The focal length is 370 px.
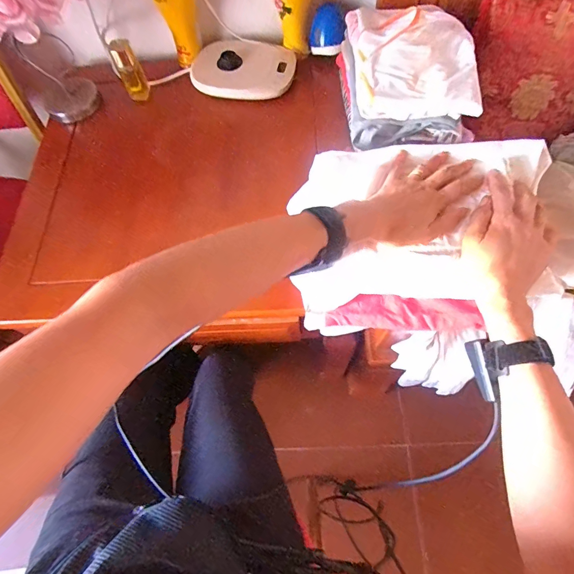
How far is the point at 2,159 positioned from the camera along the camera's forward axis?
110.9 cm

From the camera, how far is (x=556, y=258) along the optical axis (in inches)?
27.46

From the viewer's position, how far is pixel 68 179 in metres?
0.717

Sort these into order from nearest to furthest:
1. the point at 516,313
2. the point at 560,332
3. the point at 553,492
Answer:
the point at 553,492
the point at 516,313
the point at 560,332

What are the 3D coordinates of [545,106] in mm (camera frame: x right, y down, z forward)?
(510, -356, 728)

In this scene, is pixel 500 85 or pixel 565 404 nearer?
pixel 565 404

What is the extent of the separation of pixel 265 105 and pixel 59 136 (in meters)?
0.444

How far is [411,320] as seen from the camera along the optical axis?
450 millimetres

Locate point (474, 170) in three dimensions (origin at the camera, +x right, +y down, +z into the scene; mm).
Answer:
(234, -146, 461)

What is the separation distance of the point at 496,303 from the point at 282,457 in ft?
2.569

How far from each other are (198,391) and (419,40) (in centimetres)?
65.5

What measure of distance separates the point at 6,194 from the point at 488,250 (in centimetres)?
98.7

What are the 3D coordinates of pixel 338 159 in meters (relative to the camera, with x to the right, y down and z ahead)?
(0.070, -0.175, 0.506)

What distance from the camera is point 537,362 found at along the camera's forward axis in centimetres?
34.5

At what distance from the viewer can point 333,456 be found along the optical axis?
0.991m

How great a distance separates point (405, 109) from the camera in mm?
546

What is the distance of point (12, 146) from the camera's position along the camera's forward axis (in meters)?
1.073

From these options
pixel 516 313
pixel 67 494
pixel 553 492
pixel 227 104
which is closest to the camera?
pixel 553 492

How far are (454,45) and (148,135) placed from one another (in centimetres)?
57.3

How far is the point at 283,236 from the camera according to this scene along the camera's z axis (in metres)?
0.350

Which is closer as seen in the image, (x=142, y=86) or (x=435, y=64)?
(x=435, y=64)

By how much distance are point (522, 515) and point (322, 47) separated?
896 millimetres

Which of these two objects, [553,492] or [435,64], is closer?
[553,492]
